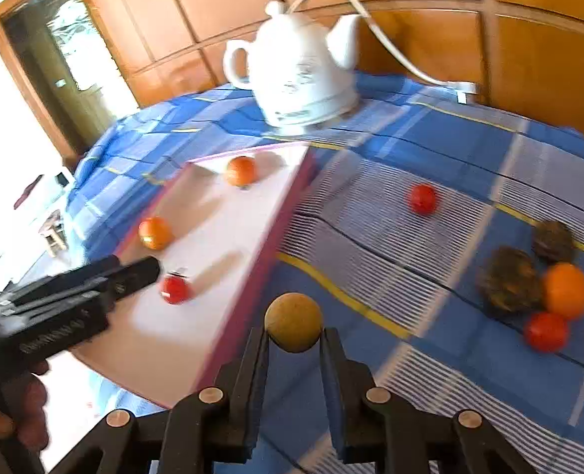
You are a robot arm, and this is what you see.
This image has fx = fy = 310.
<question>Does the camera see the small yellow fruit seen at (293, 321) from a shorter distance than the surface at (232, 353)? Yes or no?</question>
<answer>yes</answer>
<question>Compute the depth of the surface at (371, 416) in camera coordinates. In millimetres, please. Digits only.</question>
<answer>68</answer>
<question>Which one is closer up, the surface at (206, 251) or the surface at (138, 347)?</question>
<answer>surface at (138, 347)</answer>
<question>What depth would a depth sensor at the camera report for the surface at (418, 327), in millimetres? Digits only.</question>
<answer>188</answer>
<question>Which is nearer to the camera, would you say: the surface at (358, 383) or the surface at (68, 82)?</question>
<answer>surface at (358, 383)</answer>
